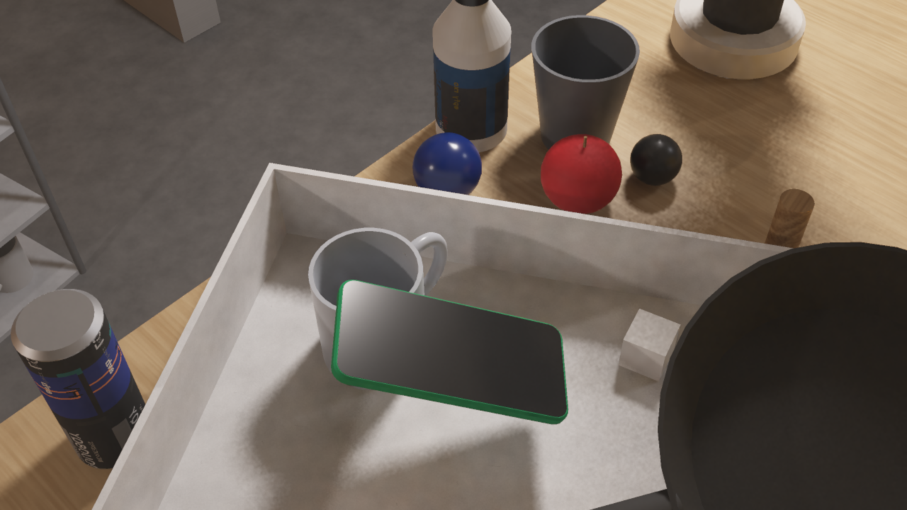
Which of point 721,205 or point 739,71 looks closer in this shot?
point 721,205

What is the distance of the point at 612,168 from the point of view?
0.786 m

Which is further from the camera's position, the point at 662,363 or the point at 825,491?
the point at 662,363

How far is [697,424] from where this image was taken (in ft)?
1.937

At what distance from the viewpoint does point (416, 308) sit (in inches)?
25.19

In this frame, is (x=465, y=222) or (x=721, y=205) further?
(x=721, y=205)

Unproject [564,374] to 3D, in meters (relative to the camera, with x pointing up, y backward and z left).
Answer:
(-0.077, -0.652, -0.072)

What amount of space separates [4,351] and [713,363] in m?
1.568

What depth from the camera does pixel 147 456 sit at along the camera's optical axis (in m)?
0.621

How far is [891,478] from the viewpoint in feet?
1.896

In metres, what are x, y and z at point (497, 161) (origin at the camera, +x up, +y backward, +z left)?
(0.080, -0.864, -0.038)

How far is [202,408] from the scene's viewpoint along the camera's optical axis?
0.696 m

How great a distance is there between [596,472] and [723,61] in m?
0.434

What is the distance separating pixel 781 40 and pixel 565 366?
15.74 inches

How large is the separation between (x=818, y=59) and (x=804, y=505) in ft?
1.710

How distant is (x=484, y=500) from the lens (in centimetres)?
65.3

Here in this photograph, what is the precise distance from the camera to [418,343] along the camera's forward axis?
623mm
